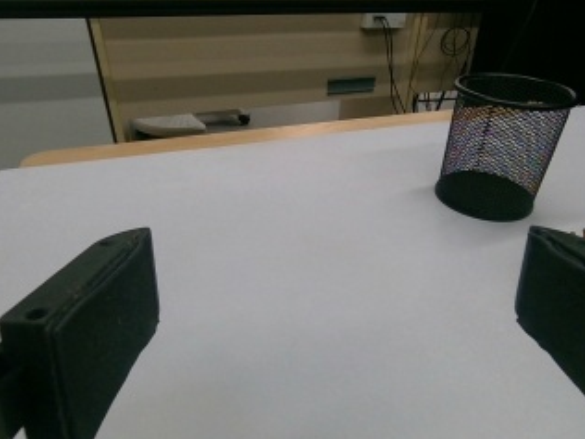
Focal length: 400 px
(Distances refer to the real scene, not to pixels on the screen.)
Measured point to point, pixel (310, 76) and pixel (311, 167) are 1240mm apart.
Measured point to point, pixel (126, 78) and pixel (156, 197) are 1158mm apart.
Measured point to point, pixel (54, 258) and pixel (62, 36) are 1186mm apart.
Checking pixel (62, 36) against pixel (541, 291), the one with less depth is pixel (541, 291).
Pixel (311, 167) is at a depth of 408mm.
